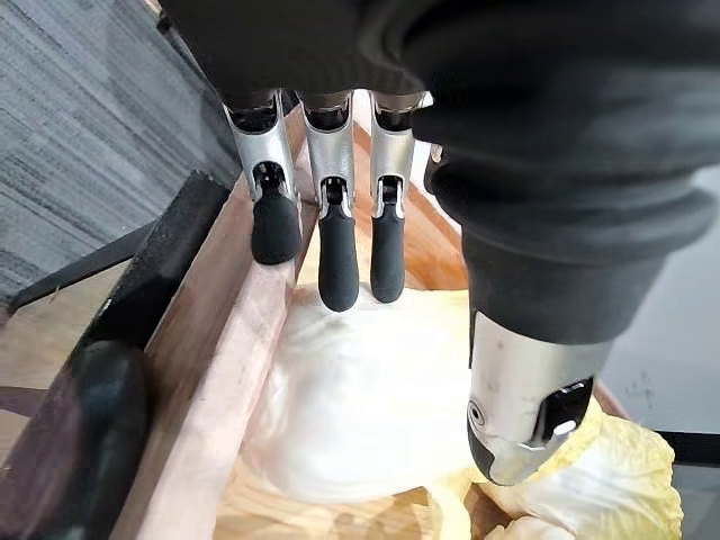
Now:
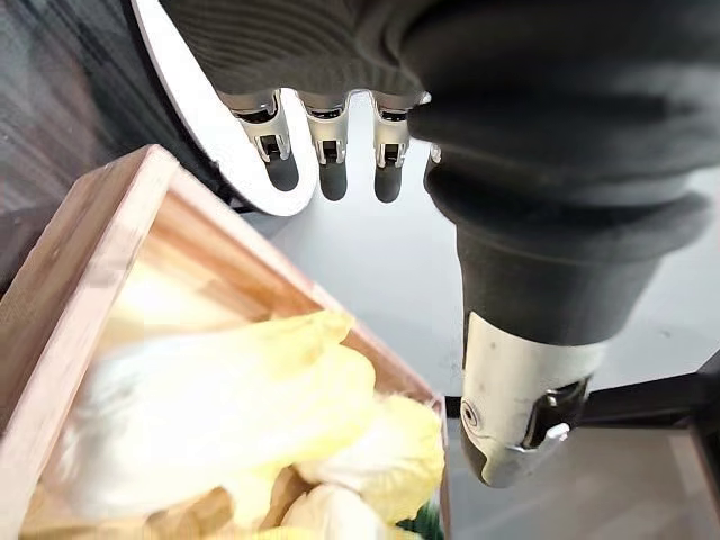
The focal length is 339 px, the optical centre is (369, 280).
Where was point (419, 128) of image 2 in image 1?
on the gripper
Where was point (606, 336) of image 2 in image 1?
on the gripper
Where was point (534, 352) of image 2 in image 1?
on the gripper
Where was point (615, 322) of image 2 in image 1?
on the gripper
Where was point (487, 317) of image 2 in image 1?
on the gripper
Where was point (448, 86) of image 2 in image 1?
on the gripper
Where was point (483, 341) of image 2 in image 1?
on the gripper
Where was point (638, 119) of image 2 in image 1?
on the gripper
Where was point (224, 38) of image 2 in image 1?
on the gripper
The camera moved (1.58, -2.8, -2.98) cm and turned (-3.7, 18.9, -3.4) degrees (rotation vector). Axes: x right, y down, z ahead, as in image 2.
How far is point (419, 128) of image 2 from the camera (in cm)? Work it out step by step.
Same point in image 1: it moves with the camera, so can't triangulate
Depth ≈ 6.4 cm
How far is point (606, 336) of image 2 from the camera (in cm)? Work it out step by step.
Same point in image 1: it moves with the camera, so can't triangulate
Depth ≈ 7.6 cm
